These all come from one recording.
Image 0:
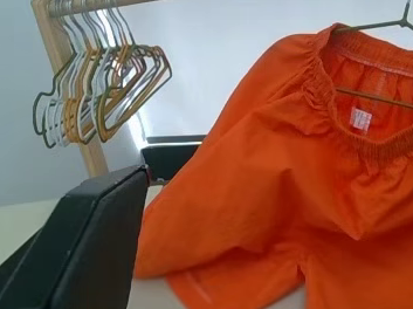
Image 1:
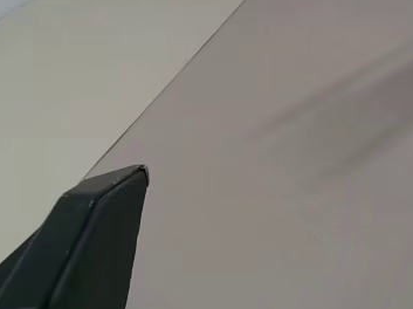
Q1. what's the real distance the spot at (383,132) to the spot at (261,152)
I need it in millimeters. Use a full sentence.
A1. The 3D distance between the spot at (383,132) and the spot at (261,152) comes to 112 millimeters.

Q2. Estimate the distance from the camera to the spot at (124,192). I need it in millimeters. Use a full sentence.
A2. The estimated depth of the spot at (124,192) from the camera is 89 millimeters.

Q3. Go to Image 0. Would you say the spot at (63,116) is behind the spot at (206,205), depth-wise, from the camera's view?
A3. Yep

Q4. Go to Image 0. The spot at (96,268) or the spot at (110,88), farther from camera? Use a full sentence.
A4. Between the spot at (96,268) and the spot at (110,88), the one lying at greater depth is the spot at (110,88).

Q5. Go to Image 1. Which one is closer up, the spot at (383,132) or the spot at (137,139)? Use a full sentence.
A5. Checking the spot at (383,132) against the spot at (137,139), the one with less depth is the spot at (383,132).

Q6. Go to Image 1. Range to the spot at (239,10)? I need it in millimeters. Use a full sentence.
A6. Looking through the camera, the spot at (239,10) is about 647 millimeters away.

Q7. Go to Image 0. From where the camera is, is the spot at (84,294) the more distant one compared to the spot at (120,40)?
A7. Nope

